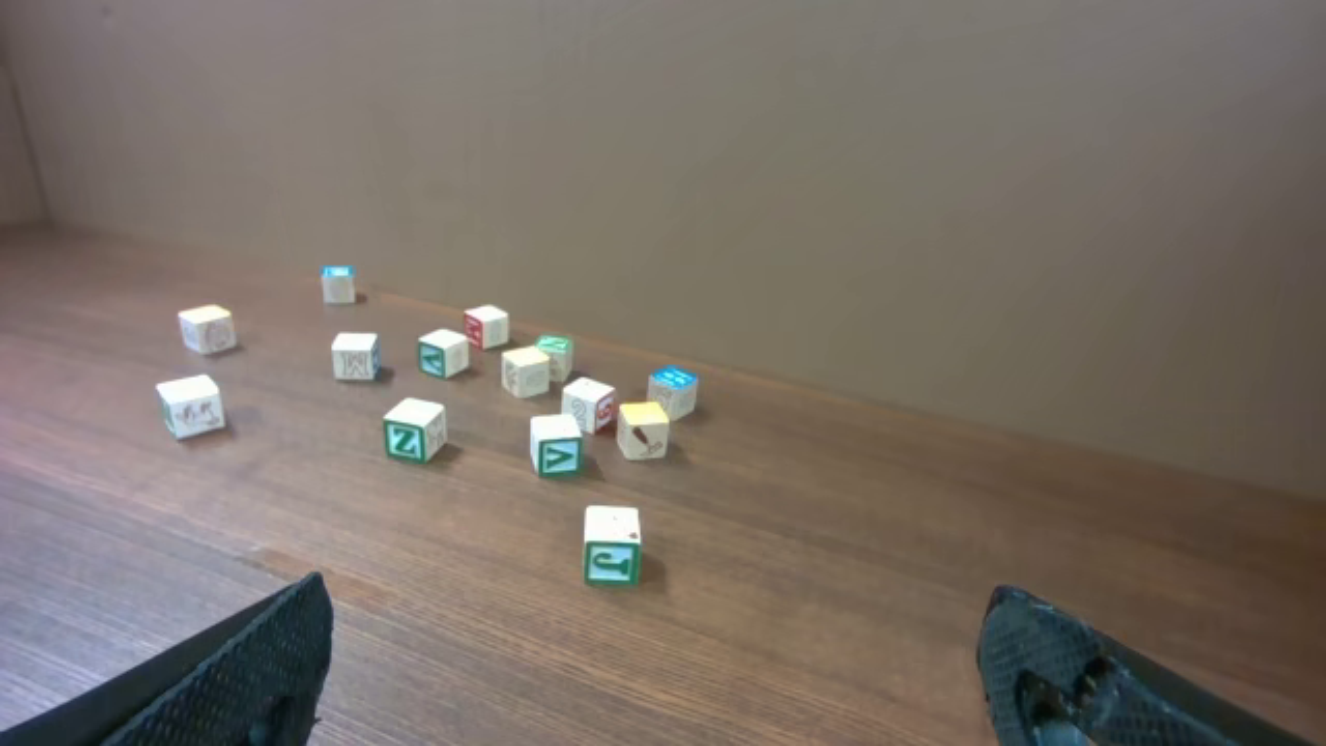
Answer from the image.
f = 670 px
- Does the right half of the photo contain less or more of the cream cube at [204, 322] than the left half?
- less
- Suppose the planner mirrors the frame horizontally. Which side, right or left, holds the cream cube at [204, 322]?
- right
